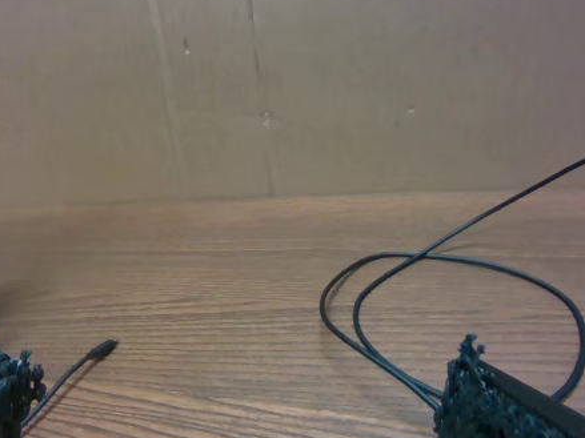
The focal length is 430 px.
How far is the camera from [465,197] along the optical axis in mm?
590

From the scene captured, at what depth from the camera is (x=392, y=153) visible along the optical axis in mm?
606

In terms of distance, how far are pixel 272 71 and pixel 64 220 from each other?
15.99 inches

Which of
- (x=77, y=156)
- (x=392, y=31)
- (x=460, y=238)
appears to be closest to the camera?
(x=460, y=238)

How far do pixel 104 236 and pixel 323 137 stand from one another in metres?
0.34

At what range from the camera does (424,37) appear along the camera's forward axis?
53.8cm

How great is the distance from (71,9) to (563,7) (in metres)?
0.62

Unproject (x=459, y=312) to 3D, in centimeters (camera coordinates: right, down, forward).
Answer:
(14.1, 8.0, 38.9)

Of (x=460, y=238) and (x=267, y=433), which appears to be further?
(x=460, y=238)

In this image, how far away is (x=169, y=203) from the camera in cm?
68.1

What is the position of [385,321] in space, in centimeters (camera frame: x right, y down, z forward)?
(7.9, 8.8, 38.5)

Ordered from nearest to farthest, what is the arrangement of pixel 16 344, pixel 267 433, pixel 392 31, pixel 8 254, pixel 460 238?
1. pixel 267 433
2. pixel 16 344
3. pixel 460 238
4. pixel 392 31
5. pixel 8 254

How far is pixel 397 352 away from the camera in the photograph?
1.154 ft

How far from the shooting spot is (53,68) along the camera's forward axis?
2.062 feet

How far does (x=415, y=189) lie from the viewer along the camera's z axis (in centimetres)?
62.2

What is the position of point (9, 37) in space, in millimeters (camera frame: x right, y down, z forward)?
(-437, -282, 618)

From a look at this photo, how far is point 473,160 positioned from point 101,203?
579 mm

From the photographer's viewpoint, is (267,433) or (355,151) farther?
(355,151)

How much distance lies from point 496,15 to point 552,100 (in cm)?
12.2

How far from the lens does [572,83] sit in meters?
0.54

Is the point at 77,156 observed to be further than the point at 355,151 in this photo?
Yes

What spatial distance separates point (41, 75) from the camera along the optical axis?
0.64m

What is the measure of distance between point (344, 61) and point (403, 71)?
0.240ft
